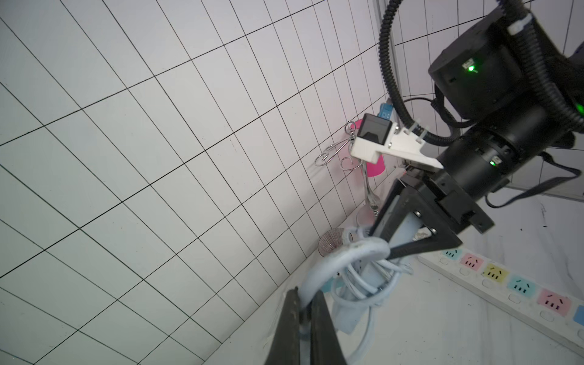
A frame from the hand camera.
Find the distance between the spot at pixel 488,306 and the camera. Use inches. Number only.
16.3
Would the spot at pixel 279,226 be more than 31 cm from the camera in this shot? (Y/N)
Y
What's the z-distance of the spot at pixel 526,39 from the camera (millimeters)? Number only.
155
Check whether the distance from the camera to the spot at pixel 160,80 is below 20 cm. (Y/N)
N
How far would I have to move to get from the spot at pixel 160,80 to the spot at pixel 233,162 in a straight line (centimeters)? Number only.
21.1
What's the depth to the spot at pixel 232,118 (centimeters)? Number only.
49.4
